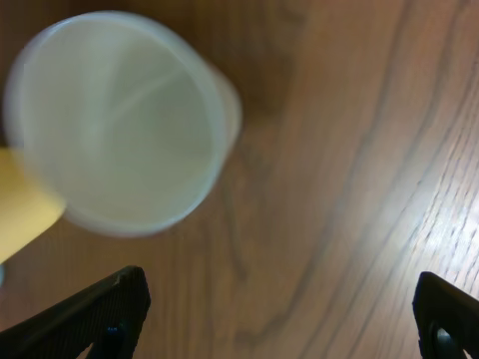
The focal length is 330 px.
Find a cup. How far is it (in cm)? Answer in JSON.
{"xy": [123, 113], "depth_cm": 19.5}
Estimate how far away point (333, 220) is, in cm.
20.0
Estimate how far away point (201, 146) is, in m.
0.196
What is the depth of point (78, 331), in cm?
6.5
